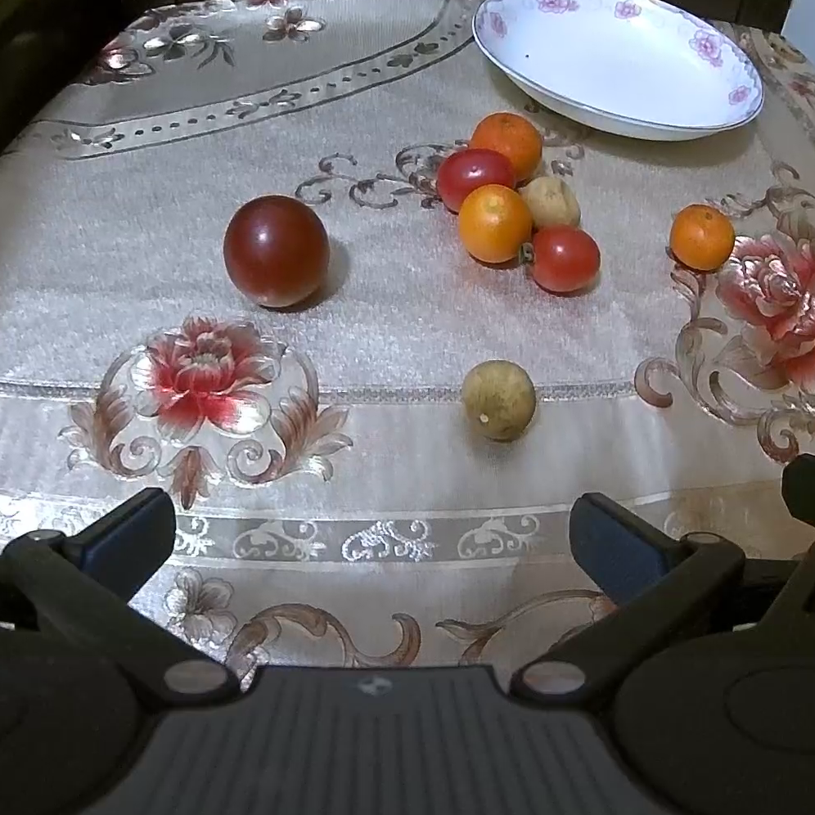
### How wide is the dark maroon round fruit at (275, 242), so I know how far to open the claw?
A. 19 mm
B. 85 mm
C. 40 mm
C

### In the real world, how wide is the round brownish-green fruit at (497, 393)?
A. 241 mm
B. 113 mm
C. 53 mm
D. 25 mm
D

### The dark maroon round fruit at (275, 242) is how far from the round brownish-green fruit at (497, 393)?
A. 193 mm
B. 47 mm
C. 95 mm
C

